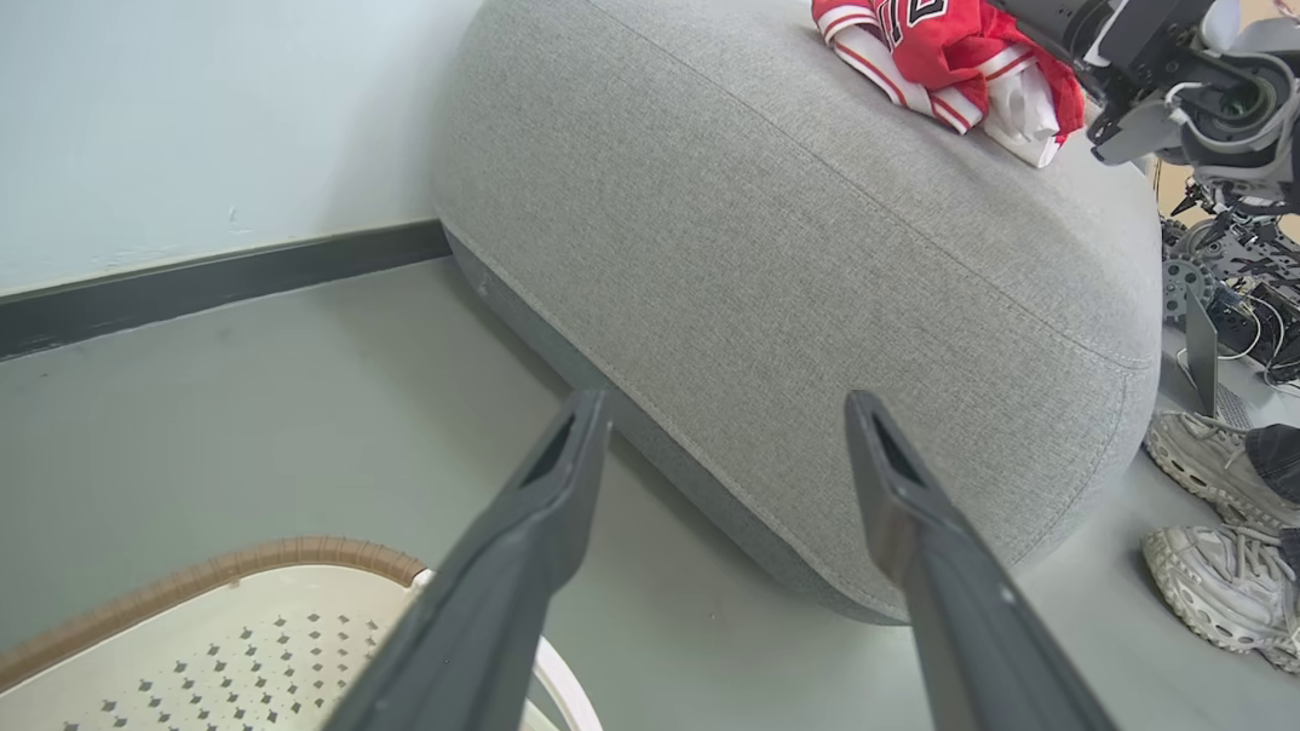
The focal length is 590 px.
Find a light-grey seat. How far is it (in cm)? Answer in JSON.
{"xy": [743, 241], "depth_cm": 34.9}
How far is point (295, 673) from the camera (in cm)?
26.8
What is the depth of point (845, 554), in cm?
38.0
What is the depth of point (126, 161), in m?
0.356
